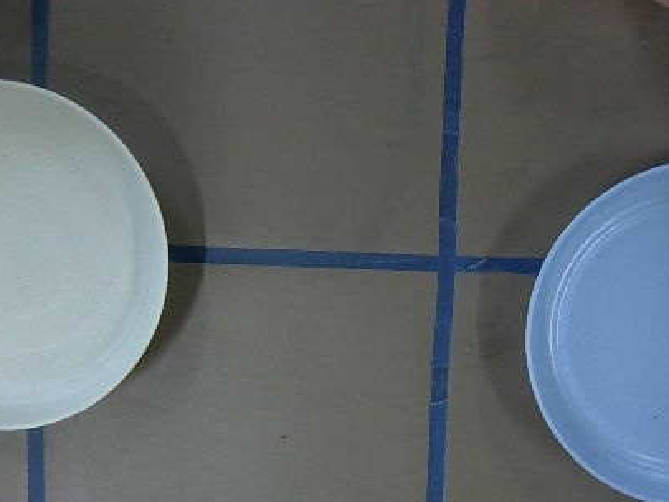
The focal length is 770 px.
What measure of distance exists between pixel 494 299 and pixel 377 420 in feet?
0.337

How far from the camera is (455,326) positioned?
45.9cm

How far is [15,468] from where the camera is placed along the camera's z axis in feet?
1.590

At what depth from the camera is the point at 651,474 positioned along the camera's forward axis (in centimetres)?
43.9

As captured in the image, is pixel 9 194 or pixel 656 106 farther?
pixel 9 194

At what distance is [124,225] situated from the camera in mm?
465

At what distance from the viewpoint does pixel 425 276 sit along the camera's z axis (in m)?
0.460

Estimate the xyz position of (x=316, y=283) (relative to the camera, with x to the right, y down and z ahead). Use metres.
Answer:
(-0.011, 0.020, 0.465)

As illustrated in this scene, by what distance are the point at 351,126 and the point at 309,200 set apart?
5.0 cm

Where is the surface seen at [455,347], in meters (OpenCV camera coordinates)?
(0.073, 0.058, 0.459)

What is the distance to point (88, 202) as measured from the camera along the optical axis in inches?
18.43

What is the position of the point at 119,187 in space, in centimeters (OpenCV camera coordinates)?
(-12.4, -3.6, 46.0)

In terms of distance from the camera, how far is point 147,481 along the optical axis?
1.566 ft

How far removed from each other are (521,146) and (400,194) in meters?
0.077

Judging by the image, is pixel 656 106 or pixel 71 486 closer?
pixel 656 106

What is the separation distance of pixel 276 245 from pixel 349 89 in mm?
101

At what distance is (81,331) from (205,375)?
0.078 meters

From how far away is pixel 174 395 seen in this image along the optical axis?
18.66 inches

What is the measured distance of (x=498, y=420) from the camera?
0.458 meters

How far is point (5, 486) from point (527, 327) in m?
0.336
